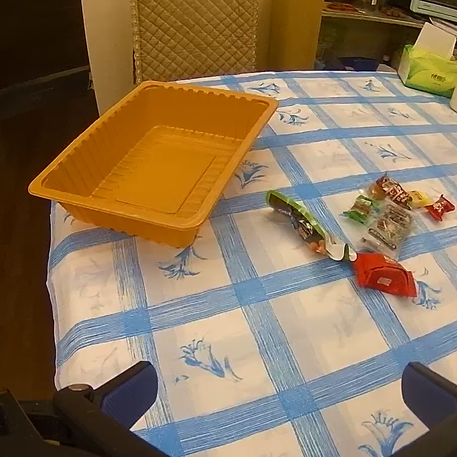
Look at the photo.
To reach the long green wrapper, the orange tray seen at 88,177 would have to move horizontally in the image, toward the right.
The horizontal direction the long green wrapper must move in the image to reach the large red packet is right.
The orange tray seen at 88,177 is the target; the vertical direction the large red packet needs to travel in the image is up.
